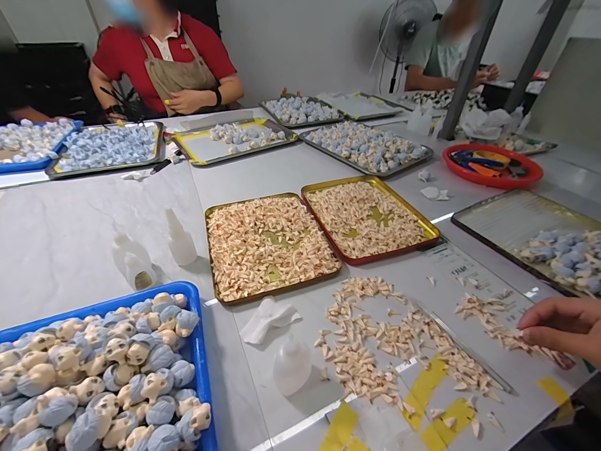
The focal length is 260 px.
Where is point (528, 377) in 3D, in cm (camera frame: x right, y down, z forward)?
(26.3, 17.4, 29.4)

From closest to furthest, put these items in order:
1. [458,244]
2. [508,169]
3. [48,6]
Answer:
[458,244] → [508,169] → [48,6]

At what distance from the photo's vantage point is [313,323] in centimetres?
34.6

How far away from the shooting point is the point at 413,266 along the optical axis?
420mm

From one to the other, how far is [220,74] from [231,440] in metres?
1.22

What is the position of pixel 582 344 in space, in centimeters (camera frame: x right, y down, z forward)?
(27.2, 11.5, 24.6)

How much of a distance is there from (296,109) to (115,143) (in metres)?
0.63

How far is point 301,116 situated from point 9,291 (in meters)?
0.89

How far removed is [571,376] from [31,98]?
2396mm

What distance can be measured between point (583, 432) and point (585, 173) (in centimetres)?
75.9

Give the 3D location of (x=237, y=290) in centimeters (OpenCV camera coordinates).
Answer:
(-9.1, 9.4, 37.2)

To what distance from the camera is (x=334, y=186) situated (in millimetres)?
613

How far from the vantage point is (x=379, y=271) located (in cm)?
41.7

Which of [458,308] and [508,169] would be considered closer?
[458,308]

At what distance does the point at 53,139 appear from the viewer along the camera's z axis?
76.2 cm

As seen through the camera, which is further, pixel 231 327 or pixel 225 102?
pixel 225 102

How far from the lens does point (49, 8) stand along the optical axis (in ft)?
4.96

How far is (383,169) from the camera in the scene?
2.163 feet

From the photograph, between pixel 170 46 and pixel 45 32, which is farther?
pixel 45 32

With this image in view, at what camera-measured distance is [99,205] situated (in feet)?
1.84

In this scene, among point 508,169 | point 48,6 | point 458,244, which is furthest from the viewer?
point 48,6

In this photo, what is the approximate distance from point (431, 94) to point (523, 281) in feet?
3.73

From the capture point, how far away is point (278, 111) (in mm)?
1022
